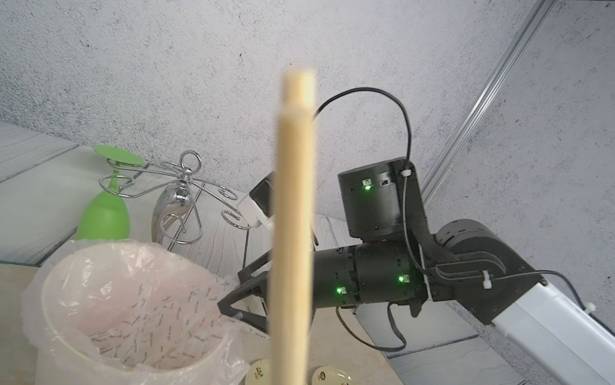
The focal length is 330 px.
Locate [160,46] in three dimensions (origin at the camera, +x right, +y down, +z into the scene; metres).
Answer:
(-0.250, -0.227, 0.549)

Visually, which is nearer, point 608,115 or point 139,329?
point 139,329

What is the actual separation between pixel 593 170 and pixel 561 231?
130mm

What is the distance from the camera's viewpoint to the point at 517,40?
91.8 centimetres

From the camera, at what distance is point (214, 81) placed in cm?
61.5

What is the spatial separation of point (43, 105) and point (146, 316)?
39.9cm

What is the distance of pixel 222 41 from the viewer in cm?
59.2

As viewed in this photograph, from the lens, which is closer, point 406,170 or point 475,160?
point 406,170

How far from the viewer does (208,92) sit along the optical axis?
2.023 feet

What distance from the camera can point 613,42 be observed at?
2.619ft

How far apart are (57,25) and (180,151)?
0.847 feet

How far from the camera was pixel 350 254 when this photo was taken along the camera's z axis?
307mm

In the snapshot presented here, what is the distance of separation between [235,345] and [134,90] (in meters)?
0.444

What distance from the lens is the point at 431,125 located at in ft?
3.068

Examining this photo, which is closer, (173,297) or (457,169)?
(173,297)

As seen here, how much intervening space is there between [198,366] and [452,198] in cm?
86.7

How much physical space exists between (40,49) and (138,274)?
0.375 metres

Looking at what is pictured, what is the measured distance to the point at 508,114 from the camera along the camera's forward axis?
0.922 m

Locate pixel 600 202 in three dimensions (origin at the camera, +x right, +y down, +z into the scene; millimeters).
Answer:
(589, 22, 733)

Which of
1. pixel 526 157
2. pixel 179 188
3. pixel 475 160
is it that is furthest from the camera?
pixel 475 160

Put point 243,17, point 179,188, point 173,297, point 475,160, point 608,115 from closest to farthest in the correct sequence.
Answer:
point 173,297, point 179,188, point 243,17, point 608,115, point 475,160

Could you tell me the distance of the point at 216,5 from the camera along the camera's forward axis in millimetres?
564

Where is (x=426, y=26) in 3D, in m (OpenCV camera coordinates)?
(0.252, -0.331, 0.780)
